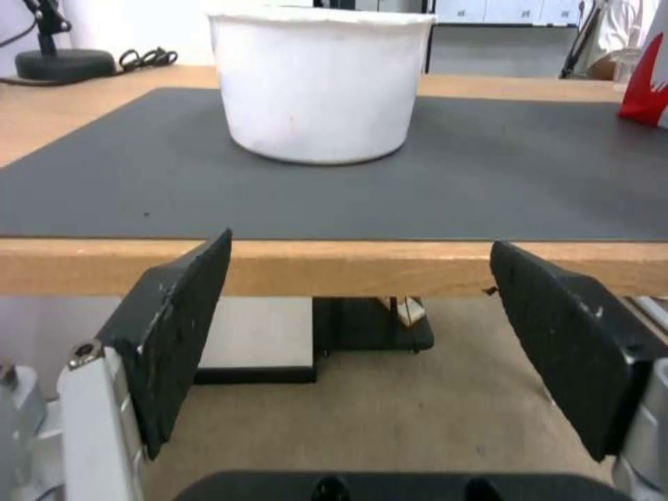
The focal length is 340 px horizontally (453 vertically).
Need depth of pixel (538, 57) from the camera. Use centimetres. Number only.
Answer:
286.0
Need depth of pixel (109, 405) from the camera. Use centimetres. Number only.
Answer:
6.6
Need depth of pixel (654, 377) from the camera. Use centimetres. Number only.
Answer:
6.9
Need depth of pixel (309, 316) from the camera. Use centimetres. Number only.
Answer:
108.5
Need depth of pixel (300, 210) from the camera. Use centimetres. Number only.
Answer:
24.8
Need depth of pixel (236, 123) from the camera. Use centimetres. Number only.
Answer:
32.0
